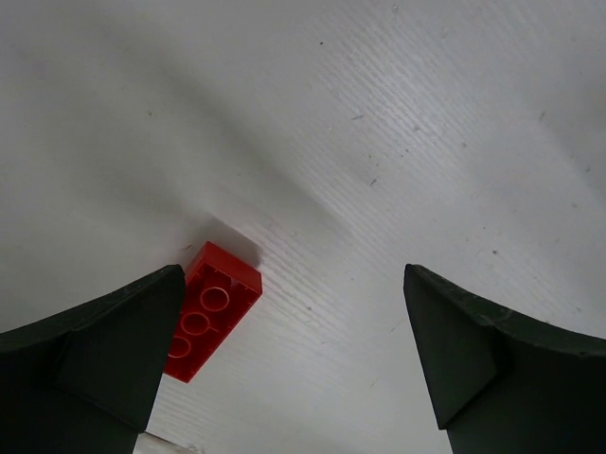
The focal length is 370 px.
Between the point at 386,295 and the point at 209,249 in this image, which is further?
the point at 386,295

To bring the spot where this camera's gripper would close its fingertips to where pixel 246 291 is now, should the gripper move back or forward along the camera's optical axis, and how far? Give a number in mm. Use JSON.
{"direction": "forward", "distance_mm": 21}

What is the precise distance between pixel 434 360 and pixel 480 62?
0.13 metres

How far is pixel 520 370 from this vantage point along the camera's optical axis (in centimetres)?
7.0

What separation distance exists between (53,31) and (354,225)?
14.7 cm

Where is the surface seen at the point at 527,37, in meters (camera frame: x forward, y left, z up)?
(0.161, -0.098, 0.086)

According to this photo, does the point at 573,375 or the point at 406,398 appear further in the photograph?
the point at 406,398

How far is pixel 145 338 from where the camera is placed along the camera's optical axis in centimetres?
11.6

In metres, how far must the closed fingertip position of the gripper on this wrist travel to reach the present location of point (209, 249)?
0.04

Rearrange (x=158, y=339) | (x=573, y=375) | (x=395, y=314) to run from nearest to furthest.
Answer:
(x=573, y=375) < (x=158, y=339) < (x=395, y=314)

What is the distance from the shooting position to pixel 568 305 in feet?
0.75

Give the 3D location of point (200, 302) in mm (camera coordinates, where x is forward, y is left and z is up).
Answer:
(167, 48, -32)

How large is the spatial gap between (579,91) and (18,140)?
25.0 cm

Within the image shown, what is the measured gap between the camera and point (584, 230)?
207 mm

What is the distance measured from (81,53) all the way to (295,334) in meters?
0.16

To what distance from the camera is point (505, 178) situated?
18.7 centimetres

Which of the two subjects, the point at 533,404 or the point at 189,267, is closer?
the point at 533,404

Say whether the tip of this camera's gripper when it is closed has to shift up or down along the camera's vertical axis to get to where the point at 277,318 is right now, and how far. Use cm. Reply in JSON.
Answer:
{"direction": "down", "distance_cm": 3.0}

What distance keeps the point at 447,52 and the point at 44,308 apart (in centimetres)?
22.3

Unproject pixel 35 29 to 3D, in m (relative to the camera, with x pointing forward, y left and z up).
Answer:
(0.136, 0.100, 0.075)

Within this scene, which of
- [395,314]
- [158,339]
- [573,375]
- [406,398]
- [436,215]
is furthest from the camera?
[406,398]

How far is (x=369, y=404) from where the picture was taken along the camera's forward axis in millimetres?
237

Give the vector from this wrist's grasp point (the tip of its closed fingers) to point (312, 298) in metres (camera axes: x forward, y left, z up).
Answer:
(0.050, -0.010, -0.019)

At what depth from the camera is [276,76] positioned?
15.4 cm

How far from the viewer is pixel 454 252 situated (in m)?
0.20

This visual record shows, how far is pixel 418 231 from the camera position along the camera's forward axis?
19.2 centimetres

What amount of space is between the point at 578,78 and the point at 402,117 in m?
0.09
